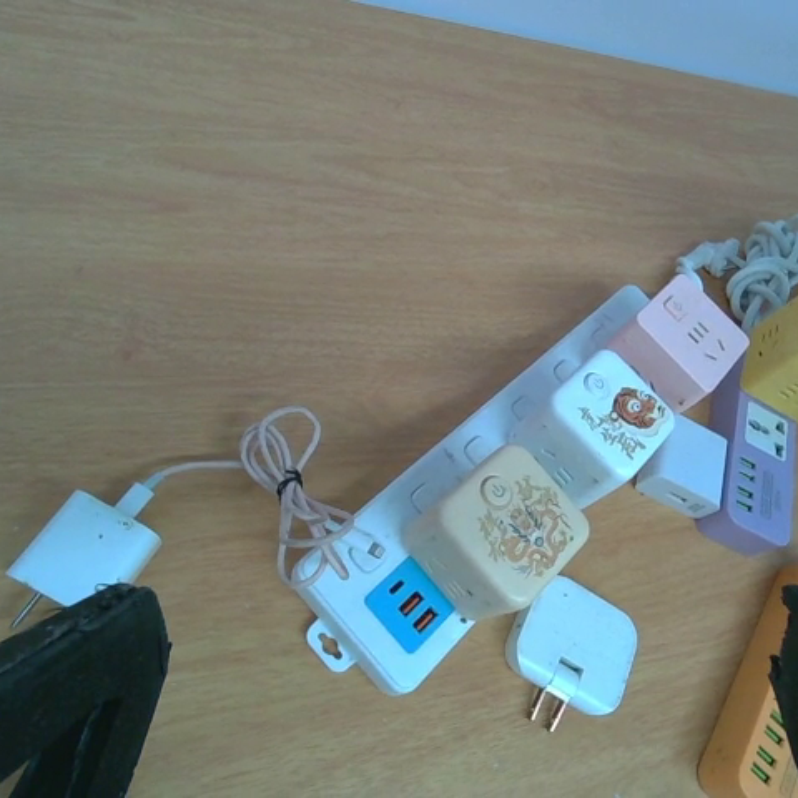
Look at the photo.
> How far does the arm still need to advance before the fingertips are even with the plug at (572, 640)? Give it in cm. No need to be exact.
18
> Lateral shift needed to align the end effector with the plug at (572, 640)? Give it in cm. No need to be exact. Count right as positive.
+5
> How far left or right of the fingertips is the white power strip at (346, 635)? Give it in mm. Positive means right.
-55
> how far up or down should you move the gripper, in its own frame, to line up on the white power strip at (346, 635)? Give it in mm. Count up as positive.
-155
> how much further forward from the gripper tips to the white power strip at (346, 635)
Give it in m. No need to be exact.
0.14
